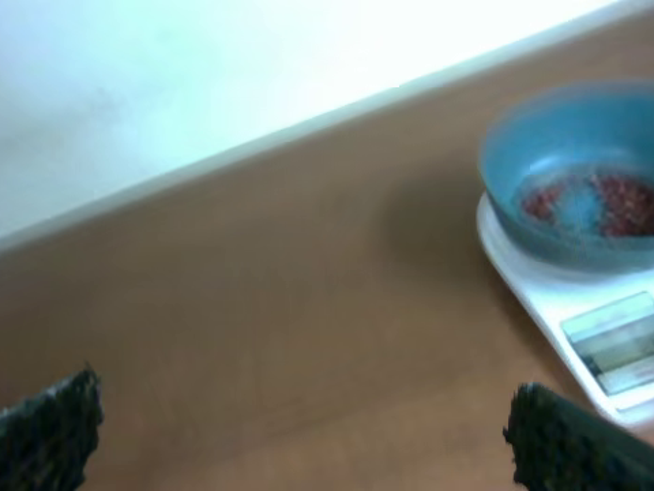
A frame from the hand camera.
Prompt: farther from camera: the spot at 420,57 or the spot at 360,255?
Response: the spot at 420,57

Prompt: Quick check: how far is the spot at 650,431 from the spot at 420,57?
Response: about 50.1cm

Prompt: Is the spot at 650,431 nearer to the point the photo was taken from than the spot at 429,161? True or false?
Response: true

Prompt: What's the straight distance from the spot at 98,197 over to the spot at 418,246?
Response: about 47.7cm

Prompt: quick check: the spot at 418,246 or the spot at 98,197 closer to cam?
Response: the spot at 418,246

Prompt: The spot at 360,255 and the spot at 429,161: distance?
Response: about 14.9cm

